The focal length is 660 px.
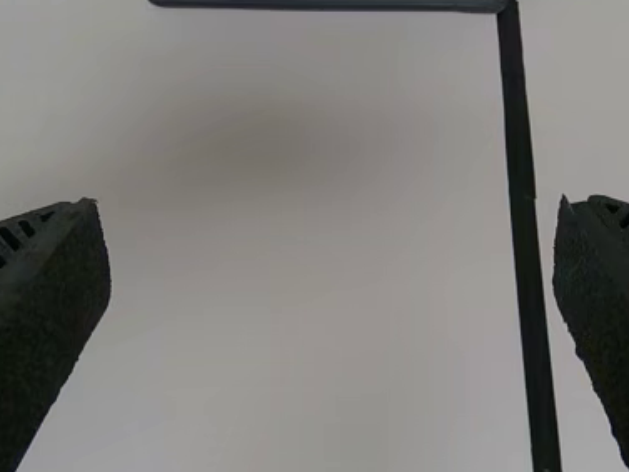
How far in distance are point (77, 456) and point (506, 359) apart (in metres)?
0.27

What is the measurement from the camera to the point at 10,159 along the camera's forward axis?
501 millimetres

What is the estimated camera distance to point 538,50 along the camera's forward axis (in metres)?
0.50

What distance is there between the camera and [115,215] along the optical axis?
1.570 feet

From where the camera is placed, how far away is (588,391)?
1.348ft

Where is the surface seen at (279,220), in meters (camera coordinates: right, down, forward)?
(-0.024, -0.011, 0.467)

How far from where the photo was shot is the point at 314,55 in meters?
0.51

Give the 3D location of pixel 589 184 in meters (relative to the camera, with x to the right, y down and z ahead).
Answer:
(0.200, -0.037, 0.458)

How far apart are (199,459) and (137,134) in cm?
23.5

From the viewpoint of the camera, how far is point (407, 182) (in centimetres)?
46.9

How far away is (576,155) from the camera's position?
1.527ft

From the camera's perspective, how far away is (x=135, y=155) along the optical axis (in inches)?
19.45

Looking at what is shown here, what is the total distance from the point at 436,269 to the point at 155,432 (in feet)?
0.67

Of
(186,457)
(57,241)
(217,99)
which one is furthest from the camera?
(217,99)

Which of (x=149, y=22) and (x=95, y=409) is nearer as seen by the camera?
(x=95, y=409)

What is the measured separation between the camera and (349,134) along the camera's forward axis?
486 millimetres

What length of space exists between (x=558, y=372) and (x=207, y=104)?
316 millimetres

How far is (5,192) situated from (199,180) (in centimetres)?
13.9

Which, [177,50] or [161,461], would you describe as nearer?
[161,461]

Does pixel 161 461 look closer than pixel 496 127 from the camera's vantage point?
Yes

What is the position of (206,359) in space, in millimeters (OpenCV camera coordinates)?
(-68, 78, 439)

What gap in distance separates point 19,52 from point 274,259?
275 mm

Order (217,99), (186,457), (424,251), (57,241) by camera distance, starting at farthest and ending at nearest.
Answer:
(217,99) → (424,251) → (186,457) → (57,241)
